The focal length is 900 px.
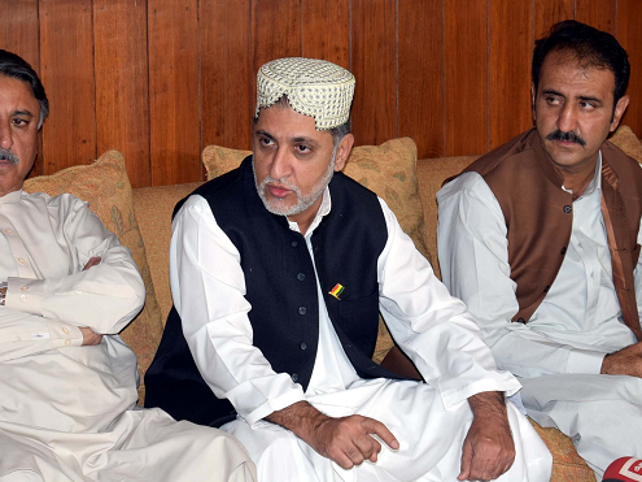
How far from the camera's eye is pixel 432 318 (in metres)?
2.52

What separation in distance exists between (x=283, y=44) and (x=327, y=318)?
131cm

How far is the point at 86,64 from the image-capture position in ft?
10.0

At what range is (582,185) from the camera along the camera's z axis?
9.87 ft

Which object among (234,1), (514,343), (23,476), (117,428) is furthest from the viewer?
(234,1)

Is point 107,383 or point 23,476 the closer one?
point 23,476

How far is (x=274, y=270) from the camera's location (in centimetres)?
242

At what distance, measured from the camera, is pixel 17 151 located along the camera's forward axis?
2.46m

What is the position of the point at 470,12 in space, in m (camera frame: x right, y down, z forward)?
(0.62, -0.96, 3.80)

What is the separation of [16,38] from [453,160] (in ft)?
5.56

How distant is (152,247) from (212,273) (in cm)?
67

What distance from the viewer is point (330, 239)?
2.52 metres

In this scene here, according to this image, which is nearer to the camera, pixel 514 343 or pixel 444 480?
pixel 444 480

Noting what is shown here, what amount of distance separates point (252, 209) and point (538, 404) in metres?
1.02

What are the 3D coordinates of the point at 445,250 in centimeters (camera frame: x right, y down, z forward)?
(40, 3, 290)

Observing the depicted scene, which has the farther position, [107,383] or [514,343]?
[514,343]

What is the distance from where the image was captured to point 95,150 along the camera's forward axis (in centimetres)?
313

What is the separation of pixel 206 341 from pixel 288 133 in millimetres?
583

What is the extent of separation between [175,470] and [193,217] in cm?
67

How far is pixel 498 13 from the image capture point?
3.87m

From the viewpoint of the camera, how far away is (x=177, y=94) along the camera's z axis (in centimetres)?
323

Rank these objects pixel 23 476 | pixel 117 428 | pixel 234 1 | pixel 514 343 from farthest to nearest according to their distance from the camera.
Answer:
pixel 234 1 > pixel 514 343 > pixel 117 428 > pixel 23 476

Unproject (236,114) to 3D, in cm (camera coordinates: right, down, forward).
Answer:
(-31, -47, 336)
